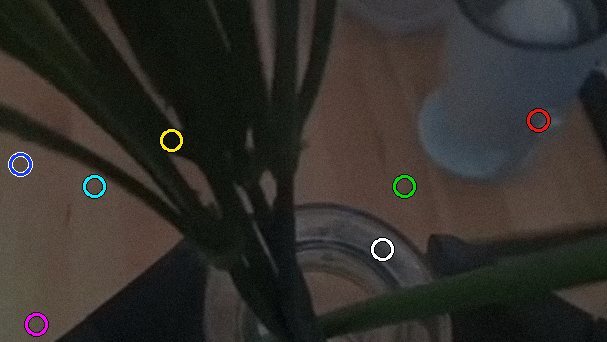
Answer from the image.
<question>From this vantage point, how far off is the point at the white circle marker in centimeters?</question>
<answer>approx. 10.2 centimeters</answer>
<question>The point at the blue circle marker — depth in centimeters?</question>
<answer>approx. 58.8 centimeters</answer>
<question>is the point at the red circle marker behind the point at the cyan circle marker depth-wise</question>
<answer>no</answer>
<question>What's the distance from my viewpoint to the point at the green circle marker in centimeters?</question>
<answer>approx. 58.5 centimeters</answer>
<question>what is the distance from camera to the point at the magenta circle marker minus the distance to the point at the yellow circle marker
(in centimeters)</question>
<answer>approx. 43.9 centimeters</answer>
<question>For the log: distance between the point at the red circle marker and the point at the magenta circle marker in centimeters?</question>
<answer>approx. 42.5 centimeters</answer>
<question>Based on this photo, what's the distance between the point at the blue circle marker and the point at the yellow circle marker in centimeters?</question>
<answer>approx. 57.2 centimeters</answer>
